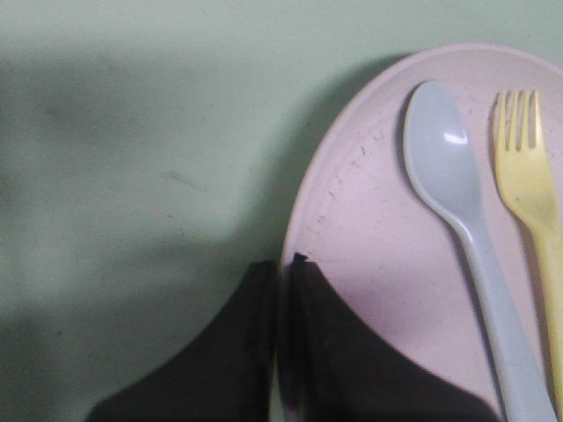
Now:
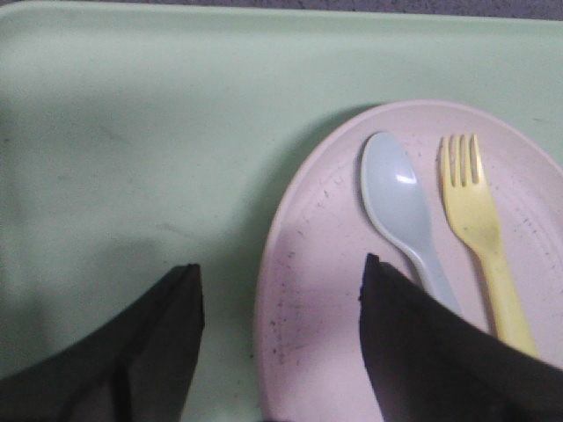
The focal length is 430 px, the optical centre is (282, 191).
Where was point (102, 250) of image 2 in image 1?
[101, 202]
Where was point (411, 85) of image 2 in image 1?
[462, 32]
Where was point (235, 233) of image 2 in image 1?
[256, 191]
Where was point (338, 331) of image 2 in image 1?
[370, 308]
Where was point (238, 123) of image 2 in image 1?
[263, 64]
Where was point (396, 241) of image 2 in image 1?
[440, 209]
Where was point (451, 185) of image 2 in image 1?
[504, 148]
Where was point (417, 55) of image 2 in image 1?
out of view
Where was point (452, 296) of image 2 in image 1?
[501, 275]
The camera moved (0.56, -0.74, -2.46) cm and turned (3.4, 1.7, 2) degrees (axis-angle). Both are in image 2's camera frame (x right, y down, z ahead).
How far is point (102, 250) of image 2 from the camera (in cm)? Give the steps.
Same point in image 1: (101, 202)
Lens distortion: small
Corrected for the turn = (101, 202) rotated by (-3.4, -1.7, -2) degrees = (86, 235)
Shift in x = 86 - 102 = -16 px
Pixels from centre = 86 - 282 = -196 px
Depth = (focal length × move right - pixels from centre × move ahead) / shift = (430 × 0.56 - (-196) × (-2.46)) / (-16) = (240.8 - 482.16) / (-16) = -241.36 / (-16) = 15.1 cm
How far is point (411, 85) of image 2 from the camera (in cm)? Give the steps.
Same point in image 1: (462, 32)
Lens distortion: small
Corrected for the turn = (462, 32) rotated by (-3.4, -1.7, -2) degrees = (439, 56)
Shift in y = 56 - 85 = -29 px
Pixels from centre = 56 - 191 = -135 px
Depth = (focal length × move down - pixels from centre × move ahead) / shift = (430 × (-0.74) - (-135) × (-2.46)) / (-29) = (-318.2 - 332.1) / (-29) = -650.3 / (-29) = 22.4 cm
